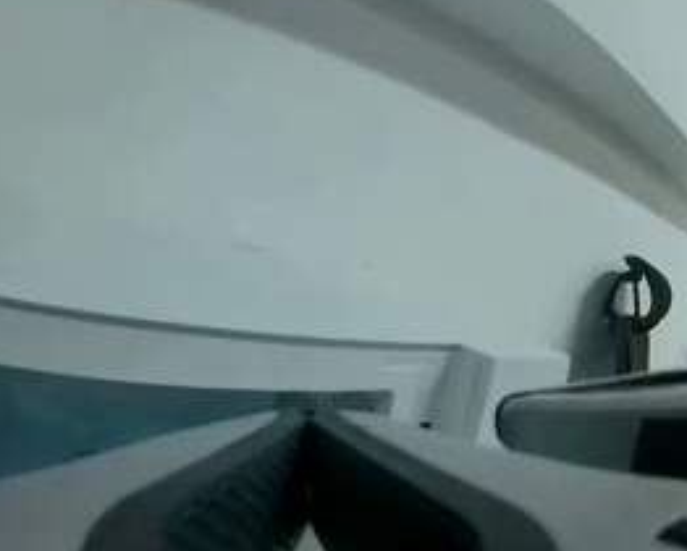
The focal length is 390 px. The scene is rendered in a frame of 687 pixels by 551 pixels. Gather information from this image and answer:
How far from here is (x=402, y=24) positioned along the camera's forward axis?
0.530m

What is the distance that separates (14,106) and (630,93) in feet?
3.398

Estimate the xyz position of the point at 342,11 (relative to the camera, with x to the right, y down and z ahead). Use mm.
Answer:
(3, -369, 480)

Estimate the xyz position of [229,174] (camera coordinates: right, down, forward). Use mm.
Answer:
(-136, -119, 446)

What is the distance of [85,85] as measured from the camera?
34.9 cm

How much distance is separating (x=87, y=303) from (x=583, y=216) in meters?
0.944

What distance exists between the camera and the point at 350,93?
0.506 m

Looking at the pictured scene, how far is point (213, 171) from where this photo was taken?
43.6 cm

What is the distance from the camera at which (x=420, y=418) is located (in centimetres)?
26.2

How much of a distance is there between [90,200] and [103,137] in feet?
0.235

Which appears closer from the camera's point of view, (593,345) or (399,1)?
(399,1)

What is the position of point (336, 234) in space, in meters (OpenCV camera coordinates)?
(-0.008, -0.054, 0.526)

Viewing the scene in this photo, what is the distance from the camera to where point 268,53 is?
44.3 centimetres

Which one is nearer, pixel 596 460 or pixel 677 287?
pixel 596 460

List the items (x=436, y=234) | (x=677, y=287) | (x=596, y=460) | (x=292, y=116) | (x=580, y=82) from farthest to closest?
(x=677, y=287)
(x=580, y=82)
(x=436, y=234)
(x=292, y=116)
(x=596, y=460)

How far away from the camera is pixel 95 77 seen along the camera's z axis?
0.352 m

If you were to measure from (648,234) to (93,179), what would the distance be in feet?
4.448

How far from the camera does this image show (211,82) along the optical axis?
0.416m

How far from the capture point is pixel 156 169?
1.325ft

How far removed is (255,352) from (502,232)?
59.9 cm

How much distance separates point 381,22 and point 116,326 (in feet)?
1.821

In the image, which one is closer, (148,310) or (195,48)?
(148,310)

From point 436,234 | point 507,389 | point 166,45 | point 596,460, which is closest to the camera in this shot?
point 596,460
